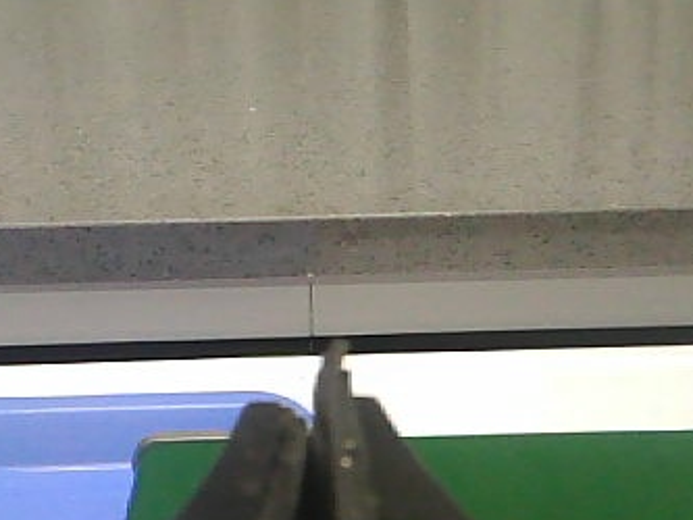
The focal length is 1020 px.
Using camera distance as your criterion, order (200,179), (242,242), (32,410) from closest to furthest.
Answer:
(32,410) → (242,242) → (200,179)

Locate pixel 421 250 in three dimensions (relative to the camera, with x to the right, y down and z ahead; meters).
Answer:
(0.044, -0.006, 0.601)

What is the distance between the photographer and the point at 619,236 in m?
0.60

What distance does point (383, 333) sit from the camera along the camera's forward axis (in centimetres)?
63.5

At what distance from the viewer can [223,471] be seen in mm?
100

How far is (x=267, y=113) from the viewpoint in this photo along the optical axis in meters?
0.75

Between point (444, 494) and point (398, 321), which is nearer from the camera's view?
point (444, 494)

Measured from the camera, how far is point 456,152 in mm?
673

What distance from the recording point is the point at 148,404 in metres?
0.54

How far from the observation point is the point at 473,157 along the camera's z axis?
0.67 m

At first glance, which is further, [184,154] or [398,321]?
[184,154]

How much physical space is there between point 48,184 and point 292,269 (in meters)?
0.17

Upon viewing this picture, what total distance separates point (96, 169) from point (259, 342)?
157 millimetres

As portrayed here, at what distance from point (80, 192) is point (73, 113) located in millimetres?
154

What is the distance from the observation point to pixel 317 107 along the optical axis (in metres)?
0.77

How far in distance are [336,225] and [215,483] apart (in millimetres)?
496

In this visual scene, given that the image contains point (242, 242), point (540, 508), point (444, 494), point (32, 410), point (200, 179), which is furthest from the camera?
point (200, 179)

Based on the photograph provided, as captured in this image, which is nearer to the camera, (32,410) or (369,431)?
(369,431)

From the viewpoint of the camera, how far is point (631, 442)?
1.453 feet

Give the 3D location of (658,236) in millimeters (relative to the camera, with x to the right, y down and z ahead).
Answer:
(180, -14, 597)

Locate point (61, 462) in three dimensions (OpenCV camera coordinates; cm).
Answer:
(-14.9, 10.6, 53.3)

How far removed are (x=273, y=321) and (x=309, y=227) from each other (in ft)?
0.23

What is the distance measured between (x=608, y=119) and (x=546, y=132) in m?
0.05
